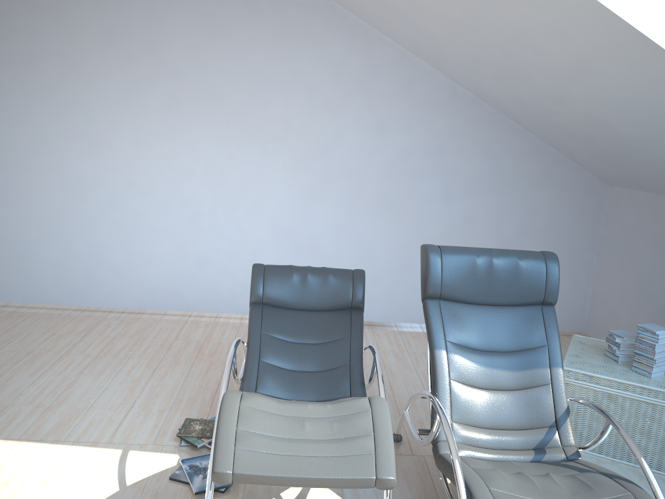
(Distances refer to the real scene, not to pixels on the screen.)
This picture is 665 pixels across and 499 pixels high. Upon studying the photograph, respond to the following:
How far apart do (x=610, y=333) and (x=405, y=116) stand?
2582 mm

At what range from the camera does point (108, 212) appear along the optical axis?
530 centimetres

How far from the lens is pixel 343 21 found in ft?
16.6

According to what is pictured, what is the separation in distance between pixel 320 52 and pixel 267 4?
603 mm

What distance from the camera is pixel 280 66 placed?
5108 mm

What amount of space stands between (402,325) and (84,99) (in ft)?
11.8

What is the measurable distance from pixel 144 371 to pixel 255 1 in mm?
3220

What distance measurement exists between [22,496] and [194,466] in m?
0.81

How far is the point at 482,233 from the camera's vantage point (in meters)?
5.48

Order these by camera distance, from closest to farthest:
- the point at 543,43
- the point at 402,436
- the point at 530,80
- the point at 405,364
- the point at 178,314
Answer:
the point at 543,43
the point at 402,436
the point at 530,80
the point at 405,364
the point at 178,314

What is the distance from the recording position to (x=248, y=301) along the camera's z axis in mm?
5528

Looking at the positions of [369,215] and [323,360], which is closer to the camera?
[323,360]

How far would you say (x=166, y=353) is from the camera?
4.59 m

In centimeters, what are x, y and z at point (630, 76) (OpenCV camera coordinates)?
(147, -85, 284)

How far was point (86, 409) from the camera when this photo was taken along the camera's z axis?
3640 mm

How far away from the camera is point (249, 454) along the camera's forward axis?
2015mm

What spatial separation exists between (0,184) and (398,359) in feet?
12.7

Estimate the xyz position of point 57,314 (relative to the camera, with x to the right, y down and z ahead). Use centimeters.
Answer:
(-254, 60, 533)

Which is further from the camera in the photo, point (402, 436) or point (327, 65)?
point (327, 65)

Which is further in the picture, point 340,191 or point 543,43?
point 340,191

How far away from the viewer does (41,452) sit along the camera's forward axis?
3.14 metres

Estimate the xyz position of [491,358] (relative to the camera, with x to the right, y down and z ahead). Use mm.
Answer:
(820, 559, 2961)

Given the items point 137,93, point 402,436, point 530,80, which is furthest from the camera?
point 137,93
